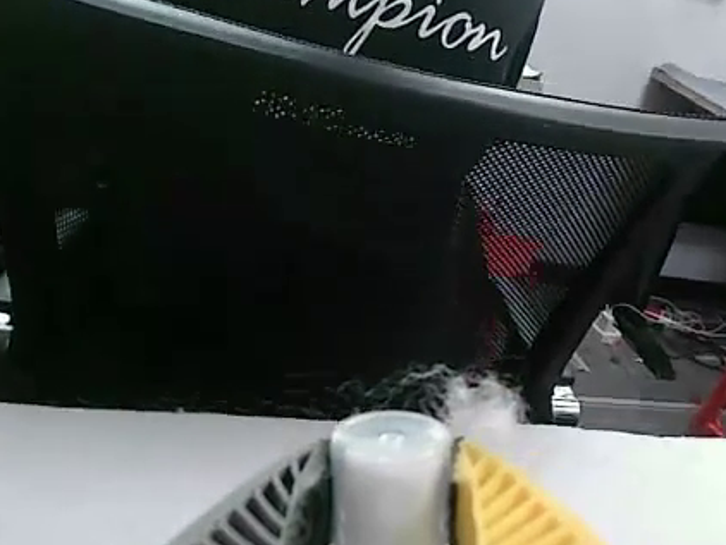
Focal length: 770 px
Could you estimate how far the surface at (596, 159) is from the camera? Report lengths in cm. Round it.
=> 47 cm
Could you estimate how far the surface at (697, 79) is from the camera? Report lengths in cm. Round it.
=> 199 cm
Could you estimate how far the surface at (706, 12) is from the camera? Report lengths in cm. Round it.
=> 197 cm
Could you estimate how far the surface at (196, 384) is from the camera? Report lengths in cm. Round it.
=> 61 cm
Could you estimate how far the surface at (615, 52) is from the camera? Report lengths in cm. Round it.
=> 199 cm
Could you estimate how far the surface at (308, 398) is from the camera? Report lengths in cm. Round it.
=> 61 cm
